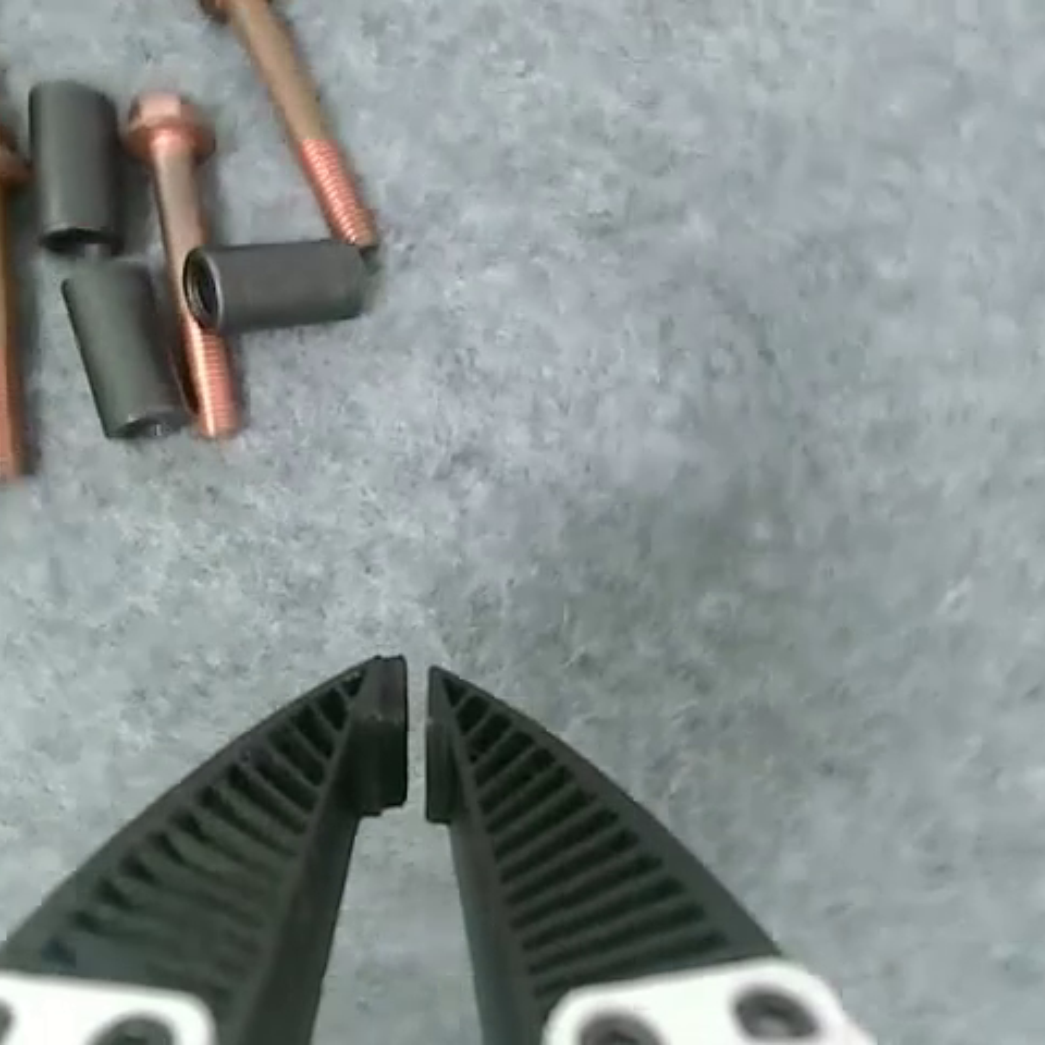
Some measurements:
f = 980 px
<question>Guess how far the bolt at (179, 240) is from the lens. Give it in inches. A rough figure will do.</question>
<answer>8 inches</answer>
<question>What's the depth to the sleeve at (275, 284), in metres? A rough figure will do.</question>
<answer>0.20 metres</answer>
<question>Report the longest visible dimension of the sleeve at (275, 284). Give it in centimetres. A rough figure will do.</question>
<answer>4 centimetres</answer>
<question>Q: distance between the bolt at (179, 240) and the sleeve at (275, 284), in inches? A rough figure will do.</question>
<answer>1 inch</answer>
